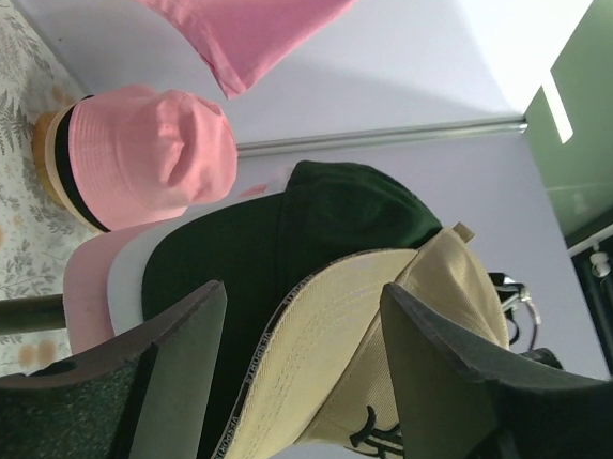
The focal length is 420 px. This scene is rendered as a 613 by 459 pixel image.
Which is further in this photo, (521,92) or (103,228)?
(521,92)

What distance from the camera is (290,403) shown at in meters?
0.189

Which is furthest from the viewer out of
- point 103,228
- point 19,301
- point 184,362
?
point 103,228

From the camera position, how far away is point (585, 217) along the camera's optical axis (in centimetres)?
189.6

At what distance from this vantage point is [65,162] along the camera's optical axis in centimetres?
56.9

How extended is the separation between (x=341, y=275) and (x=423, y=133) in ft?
2.852

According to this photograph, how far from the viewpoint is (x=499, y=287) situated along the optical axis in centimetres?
45.9

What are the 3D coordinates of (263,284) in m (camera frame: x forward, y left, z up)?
(0.228, 0.023, -0.030)

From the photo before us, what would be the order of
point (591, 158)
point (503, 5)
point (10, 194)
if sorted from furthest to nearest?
point (591, 158) → point (503, 5) → point (10, 194)

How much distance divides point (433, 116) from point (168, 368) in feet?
3.223

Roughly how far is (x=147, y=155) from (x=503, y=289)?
479mm

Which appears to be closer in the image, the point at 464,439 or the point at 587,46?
the point at 464,439

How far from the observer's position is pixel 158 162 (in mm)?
568

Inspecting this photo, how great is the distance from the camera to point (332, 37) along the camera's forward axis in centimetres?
76.0

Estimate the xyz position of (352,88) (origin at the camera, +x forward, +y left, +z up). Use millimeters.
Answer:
(874, -96, 295)

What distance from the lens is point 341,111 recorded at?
93.5cm

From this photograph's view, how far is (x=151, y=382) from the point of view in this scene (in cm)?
8.3

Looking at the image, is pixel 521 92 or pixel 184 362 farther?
pixel 521 92

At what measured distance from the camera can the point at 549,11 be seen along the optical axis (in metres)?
0.741

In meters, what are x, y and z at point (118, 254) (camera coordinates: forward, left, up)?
(0.210, 0.095, -0.012)

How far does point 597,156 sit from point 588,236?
87.1 centimetres

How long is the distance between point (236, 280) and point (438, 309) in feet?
0.394

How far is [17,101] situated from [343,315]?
1.940 feet
